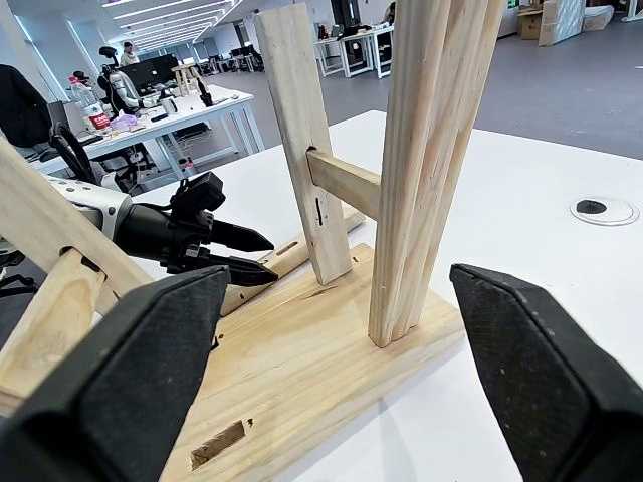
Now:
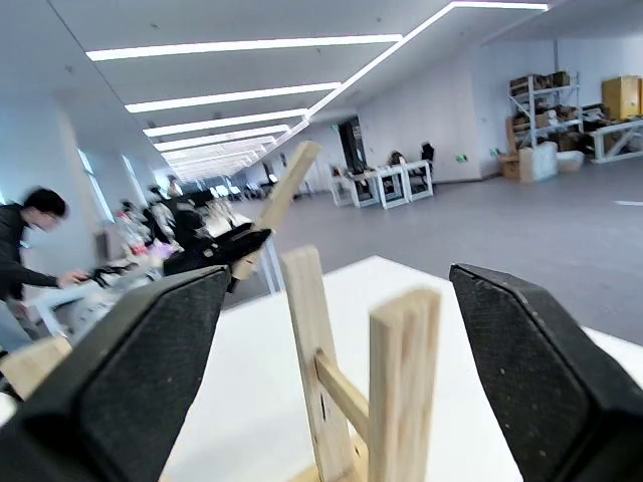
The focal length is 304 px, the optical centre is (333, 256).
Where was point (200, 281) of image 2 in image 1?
on the gripper
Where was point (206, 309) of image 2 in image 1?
on the gripper
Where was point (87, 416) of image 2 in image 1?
on the gripper
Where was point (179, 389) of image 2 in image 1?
on the gripper
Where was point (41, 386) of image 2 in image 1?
on the gripper
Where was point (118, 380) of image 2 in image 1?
on the gripper
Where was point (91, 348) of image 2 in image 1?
on the gripper
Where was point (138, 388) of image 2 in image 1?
on the gripper
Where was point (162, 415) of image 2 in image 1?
on the gripper
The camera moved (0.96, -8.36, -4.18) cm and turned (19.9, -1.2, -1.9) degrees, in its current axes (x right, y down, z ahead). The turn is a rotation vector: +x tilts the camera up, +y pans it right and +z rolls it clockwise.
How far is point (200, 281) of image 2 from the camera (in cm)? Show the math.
In image 1: it moves with the camera, so can't triangulate
Depth by eye ≈ 8.2 cm
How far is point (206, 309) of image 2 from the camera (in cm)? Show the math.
In image 1: it moves with the camera, so can't triangulate
Depth by eye ≈ 8.5 cm
